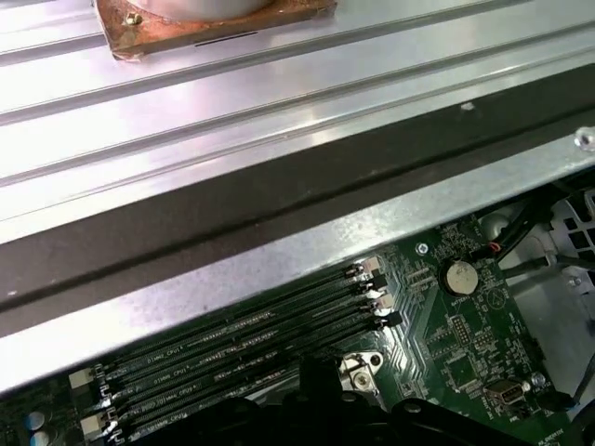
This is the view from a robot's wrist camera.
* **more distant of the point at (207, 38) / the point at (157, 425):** point at (207, 38)
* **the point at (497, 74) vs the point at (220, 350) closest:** point at (220, 350)
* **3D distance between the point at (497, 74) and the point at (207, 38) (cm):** 21.5
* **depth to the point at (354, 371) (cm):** 19.6
